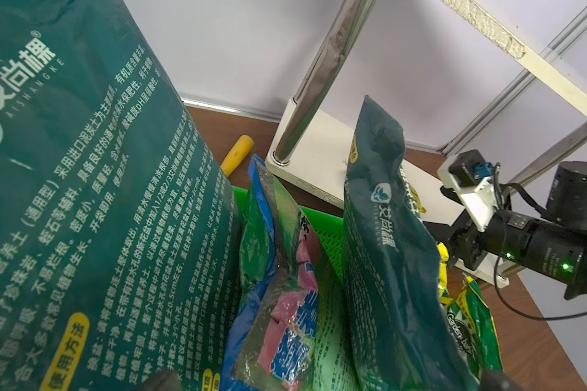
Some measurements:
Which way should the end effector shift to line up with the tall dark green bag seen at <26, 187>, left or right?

left

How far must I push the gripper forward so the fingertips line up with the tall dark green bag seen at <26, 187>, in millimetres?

43 millimetres

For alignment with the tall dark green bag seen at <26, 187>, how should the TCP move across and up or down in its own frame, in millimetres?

112 millimetres left / 38 millimetres up

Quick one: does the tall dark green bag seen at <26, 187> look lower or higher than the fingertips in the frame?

higher

